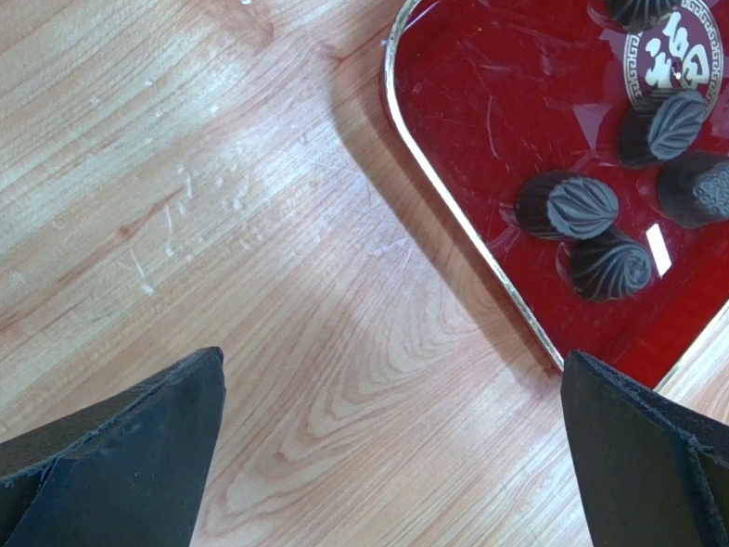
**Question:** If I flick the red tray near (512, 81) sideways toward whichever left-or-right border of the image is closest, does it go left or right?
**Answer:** right

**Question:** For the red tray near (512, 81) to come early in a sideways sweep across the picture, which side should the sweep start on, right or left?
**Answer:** right

